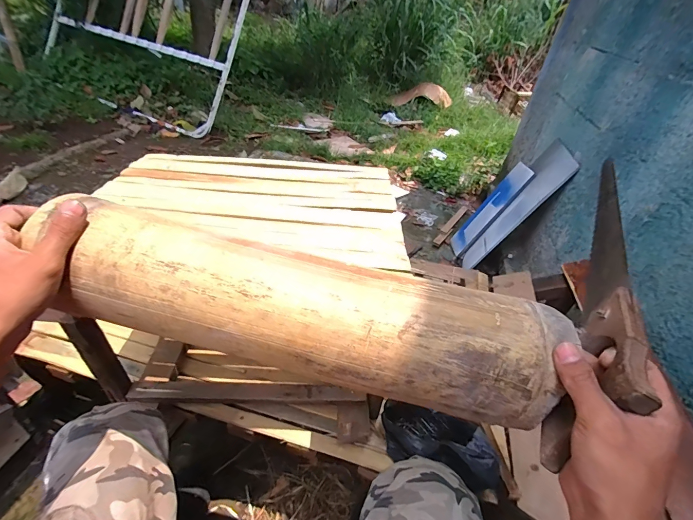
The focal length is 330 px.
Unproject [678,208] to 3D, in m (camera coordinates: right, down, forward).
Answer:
(0.740, -0.114, 0.742)

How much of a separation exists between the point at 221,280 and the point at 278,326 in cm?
6.4

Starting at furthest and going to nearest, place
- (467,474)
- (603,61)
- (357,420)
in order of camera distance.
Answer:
(603,61), (357,420), (467,474)

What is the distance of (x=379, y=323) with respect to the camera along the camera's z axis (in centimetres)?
28.0

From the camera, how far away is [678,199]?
74.6cm

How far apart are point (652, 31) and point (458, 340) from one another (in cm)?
127.8

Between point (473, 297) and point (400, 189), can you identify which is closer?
point (473, 297)

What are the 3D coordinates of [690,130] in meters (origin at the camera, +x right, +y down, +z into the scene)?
(0.776, -0.292, 0.752)

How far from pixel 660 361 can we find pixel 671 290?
6.12 inches

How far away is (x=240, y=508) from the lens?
32.17 inches

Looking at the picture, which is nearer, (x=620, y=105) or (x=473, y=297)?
(x=473, y=297)

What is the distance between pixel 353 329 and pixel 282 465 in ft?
2.667

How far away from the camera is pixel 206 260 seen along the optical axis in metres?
0.298

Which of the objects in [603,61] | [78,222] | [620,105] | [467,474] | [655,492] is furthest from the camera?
[603,61]

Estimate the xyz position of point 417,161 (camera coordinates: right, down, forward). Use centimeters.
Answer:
(54.2, -75.9, 255.4)

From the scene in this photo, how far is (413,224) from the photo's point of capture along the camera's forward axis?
193.8 centimetres

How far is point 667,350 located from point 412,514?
67.4 centimetres

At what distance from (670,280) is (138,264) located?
99.2 centimetres

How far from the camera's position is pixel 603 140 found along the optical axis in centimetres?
110.1

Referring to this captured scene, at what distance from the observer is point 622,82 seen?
1053 millimetres

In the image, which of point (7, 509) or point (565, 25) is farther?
point (565, 25)

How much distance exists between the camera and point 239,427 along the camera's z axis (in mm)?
654

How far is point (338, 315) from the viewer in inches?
11.07
